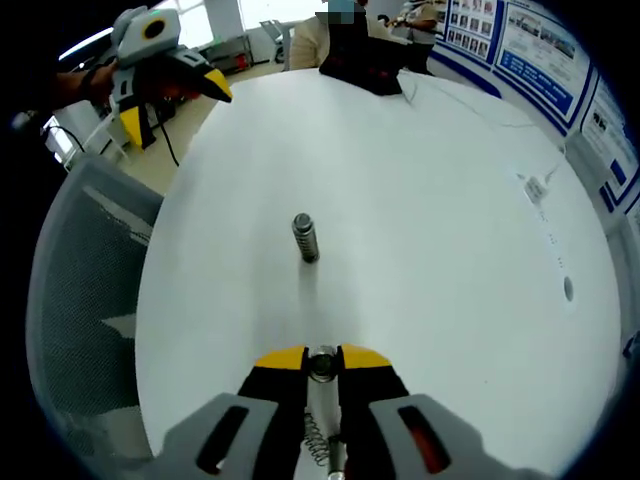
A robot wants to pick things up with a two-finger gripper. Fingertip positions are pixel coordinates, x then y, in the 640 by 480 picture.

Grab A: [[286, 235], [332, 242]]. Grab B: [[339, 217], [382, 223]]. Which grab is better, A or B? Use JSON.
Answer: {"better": "A", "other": "misses"}

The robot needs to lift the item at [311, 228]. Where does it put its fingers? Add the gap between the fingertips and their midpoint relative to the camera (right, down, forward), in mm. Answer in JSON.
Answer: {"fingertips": [[274, 237], [343, 249]], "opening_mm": 56, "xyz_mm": [-12, -4, 163]}

